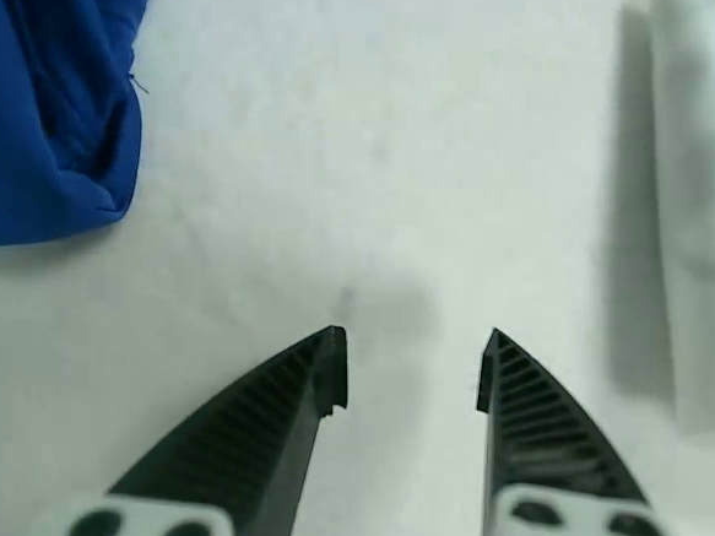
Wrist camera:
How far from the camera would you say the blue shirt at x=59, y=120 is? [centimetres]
13.9 cm.
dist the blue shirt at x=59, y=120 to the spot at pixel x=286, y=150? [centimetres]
Just about 5.5 cm.
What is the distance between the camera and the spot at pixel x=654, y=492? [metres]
Close to 0.140 m.
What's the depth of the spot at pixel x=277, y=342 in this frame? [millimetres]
I'd say 141 mm.
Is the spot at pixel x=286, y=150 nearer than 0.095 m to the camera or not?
Nope
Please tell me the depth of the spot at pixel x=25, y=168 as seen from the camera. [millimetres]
127 mm from the camera.
